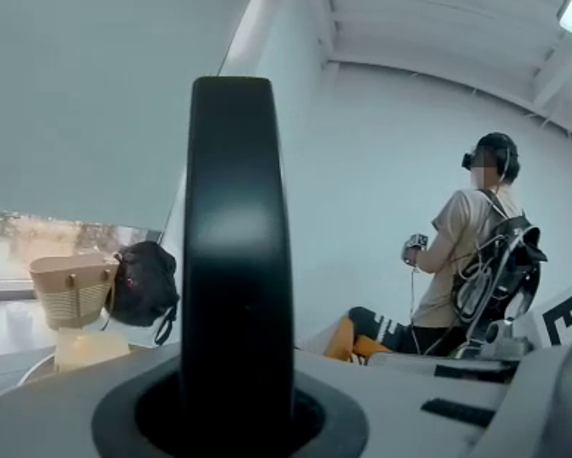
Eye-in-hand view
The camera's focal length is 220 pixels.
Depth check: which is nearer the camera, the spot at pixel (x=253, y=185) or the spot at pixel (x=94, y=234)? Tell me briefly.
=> The spot at pixel (x=253, y=185), it seems.
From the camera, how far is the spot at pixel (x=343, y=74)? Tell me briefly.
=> Around 215.6 centimetres.
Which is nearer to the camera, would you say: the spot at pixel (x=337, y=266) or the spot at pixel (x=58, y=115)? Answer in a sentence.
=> The spot at pixel (x=58, y=115) is nearer the lens.
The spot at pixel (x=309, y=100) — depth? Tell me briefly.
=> Looks like 202.8 centimetres.
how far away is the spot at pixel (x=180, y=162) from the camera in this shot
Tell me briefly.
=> Roughly 108.3 centimetres from the viewpoint.
